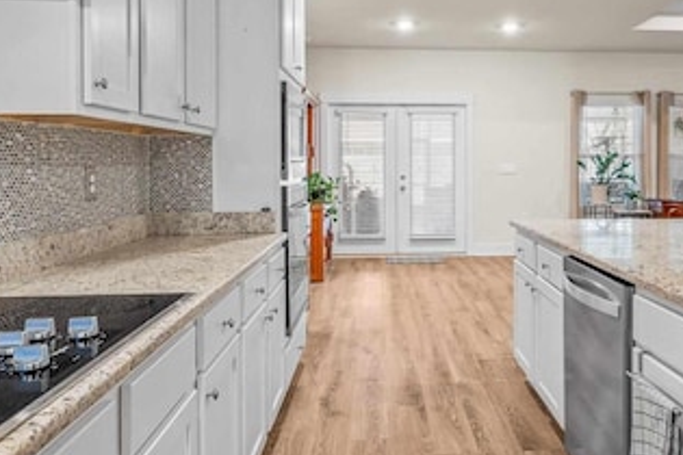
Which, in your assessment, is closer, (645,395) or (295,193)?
(645,395)

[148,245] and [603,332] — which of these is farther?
[148,245]

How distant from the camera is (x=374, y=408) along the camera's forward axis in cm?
318

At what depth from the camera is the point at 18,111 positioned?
67.4 inches

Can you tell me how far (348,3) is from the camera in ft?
17.0

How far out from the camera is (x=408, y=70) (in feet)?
24.1

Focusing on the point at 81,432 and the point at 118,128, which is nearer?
the point at 81,432

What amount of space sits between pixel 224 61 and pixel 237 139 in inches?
14.1

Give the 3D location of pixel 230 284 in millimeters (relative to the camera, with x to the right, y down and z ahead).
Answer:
(-317, 161, 1949)

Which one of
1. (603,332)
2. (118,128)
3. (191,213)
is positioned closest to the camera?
(603,332)

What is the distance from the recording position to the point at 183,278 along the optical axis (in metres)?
1.90

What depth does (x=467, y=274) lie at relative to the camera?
21.3ft

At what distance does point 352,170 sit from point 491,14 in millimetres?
2725

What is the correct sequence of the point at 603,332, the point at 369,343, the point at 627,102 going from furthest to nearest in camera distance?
the point at 627,102, the point at 369,343, the point at 603,332

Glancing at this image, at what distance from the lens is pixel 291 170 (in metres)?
3.11

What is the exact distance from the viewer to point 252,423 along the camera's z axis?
93.9 inches

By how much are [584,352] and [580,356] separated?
0.06 m

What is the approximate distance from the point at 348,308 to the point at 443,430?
2318 millimetres

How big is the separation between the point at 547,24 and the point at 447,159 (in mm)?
2169

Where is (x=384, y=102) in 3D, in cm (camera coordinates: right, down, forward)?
(54, -151, 738)

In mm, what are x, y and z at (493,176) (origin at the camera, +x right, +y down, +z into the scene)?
(1878, -635, 7502)

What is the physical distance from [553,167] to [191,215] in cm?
562

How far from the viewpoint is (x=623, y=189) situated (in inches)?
287
